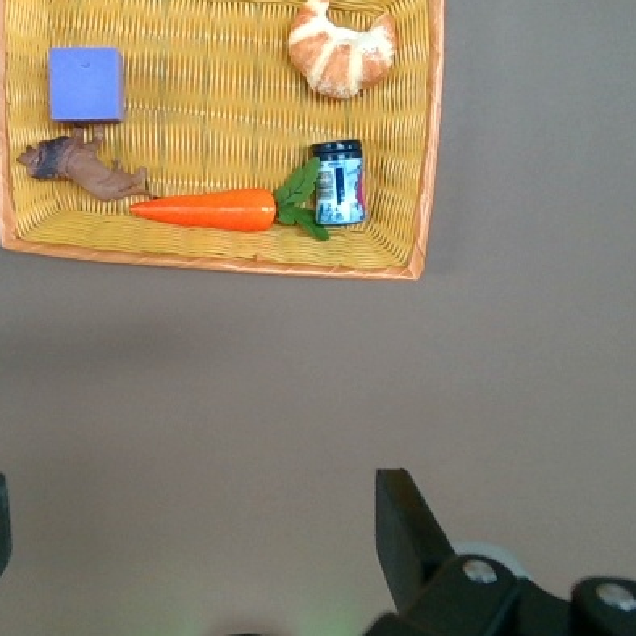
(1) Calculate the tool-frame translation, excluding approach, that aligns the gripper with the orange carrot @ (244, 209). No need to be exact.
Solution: right: 2 cm, then up: 5 cm
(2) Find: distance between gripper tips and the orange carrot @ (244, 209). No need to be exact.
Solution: 45 cm
